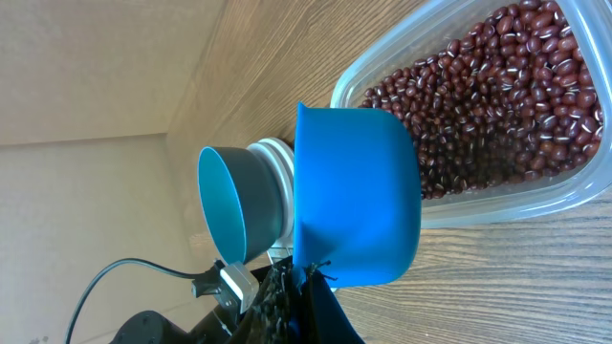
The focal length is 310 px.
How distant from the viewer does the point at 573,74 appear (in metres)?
0.137

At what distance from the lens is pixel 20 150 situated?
34.66 inches

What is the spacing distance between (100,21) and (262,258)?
1.582 ft

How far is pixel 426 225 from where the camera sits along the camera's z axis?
0.193 m

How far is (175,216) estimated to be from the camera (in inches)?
43.79

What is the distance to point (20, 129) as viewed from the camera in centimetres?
77.9

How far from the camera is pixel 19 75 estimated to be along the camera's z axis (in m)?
0.571

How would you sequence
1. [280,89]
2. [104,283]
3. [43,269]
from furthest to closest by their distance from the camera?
[104,283]
[43,269]
[280,89]

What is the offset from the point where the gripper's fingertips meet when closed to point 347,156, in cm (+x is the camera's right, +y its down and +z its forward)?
(1.5, -4.0, 0.9)

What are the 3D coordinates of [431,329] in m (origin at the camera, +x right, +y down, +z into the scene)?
(0.119, 0.148, 0.286)

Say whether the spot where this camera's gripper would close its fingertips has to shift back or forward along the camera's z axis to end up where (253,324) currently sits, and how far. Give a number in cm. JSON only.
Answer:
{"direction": "back", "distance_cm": 3.4}

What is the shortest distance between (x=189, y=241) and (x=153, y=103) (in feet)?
1.661

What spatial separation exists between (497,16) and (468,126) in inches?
2.52

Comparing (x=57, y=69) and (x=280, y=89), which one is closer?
(x=280, y=89)

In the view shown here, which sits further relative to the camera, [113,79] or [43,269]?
[43,269]

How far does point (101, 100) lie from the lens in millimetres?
747

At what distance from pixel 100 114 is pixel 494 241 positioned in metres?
0.920

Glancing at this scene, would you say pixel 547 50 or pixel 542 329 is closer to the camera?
pixel 547 50

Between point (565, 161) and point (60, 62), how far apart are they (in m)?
0.735

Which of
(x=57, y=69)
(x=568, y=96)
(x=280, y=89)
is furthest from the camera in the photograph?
(x=57, y=69)

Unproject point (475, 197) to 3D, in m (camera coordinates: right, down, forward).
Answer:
(0.105, 0.016, 0.188)

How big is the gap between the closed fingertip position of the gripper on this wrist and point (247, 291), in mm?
258

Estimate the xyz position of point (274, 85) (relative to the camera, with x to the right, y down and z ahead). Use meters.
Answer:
(-0.040, -0.120, 0.436)

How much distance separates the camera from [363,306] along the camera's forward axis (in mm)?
362

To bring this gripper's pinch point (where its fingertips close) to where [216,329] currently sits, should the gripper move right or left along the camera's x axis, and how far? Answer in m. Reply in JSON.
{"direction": "left", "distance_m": 0.101}

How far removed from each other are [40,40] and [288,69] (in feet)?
1.393

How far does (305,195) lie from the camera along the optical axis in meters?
0.100
